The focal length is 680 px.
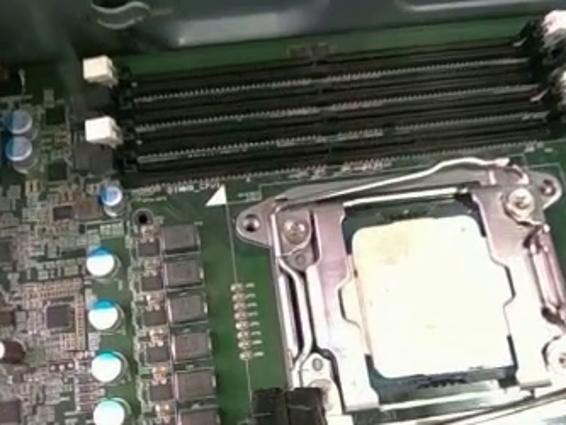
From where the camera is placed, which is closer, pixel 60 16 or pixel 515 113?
pixel 60 16

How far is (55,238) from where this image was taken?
202 mm

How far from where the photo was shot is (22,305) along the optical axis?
19.6cm

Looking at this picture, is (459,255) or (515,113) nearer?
(459,255)

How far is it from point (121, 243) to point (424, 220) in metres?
0.091

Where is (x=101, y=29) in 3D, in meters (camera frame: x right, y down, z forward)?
(-0.058, -0.058, 0.206)

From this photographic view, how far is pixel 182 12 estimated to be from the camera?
21.0 centimetres

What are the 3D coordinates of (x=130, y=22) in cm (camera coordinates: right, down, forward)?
(-4.8, -5.9, 20.5)

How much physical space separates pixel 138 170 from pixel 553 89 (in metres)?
0.133

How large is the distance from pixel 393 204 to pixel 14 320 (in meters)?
0.118

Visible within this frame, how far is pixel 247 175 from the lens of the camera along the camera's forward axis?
0.212 meters

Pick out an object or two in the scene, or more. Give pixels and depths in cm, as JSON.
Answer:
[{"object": "green motherboard", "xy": [46, 298], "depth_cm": 19.7}]

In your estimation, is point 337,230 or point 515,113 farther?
point 515,113

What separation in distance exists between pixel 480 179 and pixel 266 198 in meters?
0.067

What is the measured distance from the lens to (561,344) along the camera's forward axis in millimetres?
200

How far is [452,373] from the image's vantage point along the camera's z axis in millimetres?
194

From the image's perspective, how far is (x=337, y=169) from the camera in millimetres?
215

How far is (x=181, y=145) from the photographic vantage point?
0.210 m
